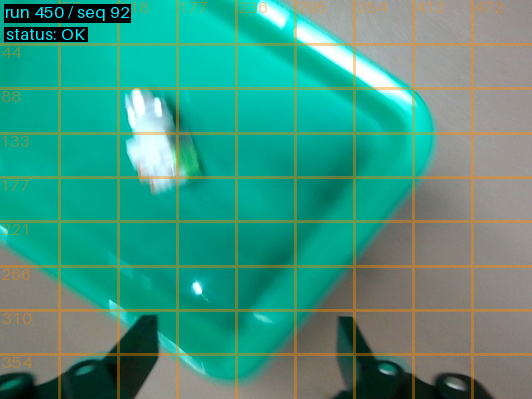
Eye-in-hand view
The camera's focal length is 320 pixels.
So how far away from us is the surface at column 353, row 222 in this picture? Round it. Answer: 0.21 m
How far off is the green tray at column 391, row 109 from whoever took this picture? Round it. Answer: 0.19 m
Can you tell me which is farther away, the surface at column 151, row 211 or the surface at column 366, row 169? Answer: The surface at column 151, row 211
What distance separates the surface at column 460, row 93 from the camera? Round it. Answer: 0.19 m
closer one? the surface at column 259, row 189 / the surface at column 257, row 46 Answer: The surface at column 257, row 46
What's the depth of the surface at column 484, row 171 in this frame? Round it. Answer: 0.20 m
